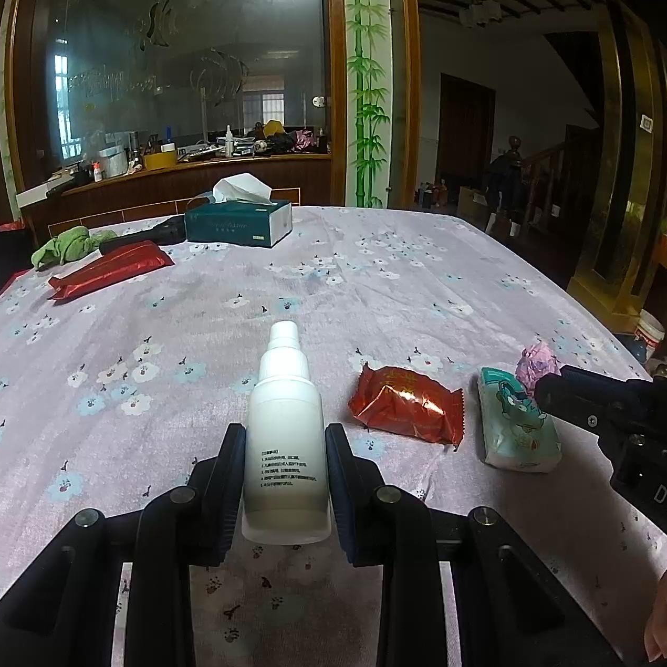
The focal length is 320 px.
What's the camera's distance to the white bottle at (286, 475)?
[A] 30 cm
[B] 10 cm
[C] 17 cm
B
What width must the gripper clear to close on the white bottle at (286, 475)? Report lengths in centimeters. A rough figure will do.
3 cm.
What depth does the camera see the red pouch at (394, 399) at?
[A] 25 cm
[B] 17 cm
B
